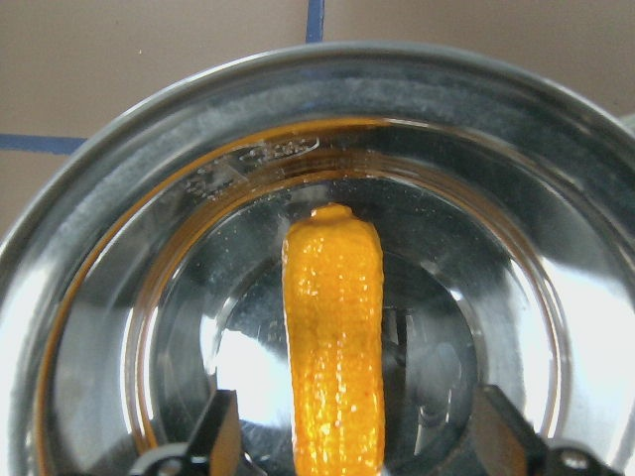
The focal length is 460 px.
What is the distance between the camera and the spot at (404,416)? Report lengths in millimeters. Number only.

228

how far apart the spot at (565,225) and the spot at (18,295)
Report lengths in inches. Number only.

7.7

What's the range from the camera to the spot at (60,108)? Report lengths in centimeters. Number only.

25.8

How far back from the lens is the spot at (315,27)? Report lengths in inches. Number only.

10.1

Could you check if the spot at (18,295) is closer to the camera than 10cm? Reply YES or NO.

NO

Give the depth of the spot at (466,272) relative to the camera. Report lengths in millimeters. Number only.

223

